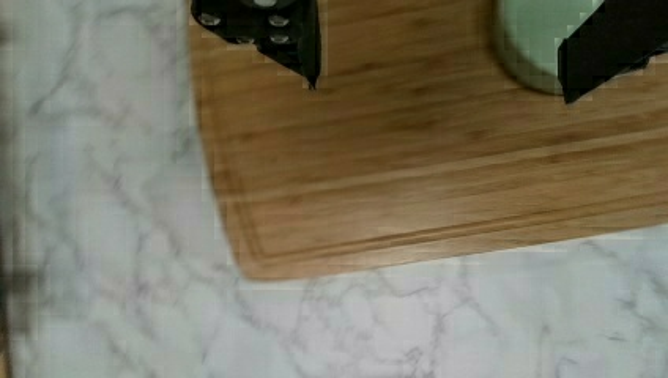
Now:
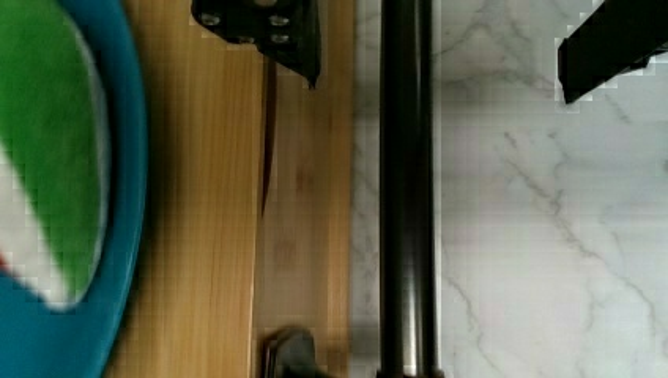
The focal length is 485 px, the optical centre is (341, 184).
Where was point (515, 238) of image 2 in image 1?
[97, 207]
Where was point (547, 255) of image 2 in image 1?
[115, 215]
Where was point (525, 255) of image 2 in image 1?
[103, 217]
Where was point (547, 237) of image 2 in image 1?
[114, 204]
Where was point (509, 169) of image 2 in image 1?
[91, 166]
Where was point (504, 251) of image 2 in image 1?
[91, 216]
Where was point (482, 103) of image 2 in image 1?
[73, 126]
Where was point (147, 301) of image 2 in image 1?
out of view
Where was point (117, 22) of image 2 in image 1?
out of view
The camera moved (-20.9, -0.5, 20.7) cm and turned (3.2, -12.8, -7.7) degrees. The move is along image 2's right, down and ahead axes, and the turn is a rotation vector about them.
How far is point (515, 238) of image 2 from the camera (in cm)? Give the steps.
Same point in image 1: (97, 207)
Lens distortion: small
Corrected for the turn = (97, 207) rotated by (-3.2, 12.8, 7.7) degrees = (218, 208)
Parallax in x = 218 - 515 = -297 px
Pixels from centre = 218 - 341 = -123 px
Depth = (focal length × move right - pixels from centre × move ahead) / parallax = (485 × (-20.9) - (-123) × 20.7) / (-297) = (-10136.5 - (-2546.1)) / (-297) = -7590.4 / (-297) = 25.6 cm
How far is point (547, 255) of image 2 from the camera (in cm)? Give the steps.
Same point in image 1: (115, 215)
Lens distortion: small
Corrected for the turn = (115, 215) rotated by (-3.2, 12.8, 7.7) degrees = (232, 218)
Parallax in x = 232 - 547 = -315 px
Pixels from centre = 232 - 341 = -109 px
Depth = (focal length × move right - pixels from centre × move ahead) / parallax = (485 × (-20.9) - (-109) × 20.7) / (-315) = (-10136.5 - (-2256.3)) / (-315) = -7880.2 / (-315) = 25.0 cm
